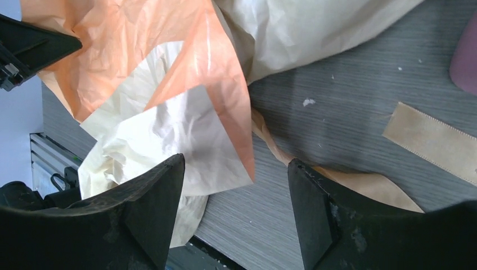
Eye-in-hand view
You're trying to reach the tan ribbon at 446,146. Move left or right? right
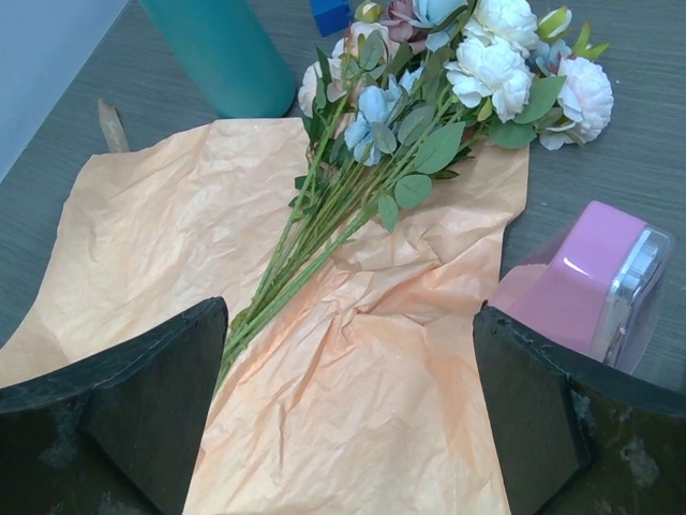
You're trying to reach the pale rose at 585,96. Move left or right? right
